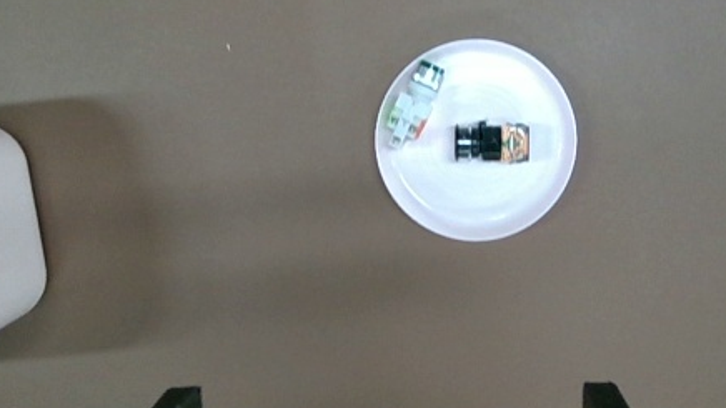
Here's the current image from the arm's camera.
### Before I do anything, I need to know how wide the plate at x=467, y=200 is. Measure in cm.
18.4 centimeters.

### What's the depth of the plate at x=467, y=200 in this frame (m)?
0.610 meters.

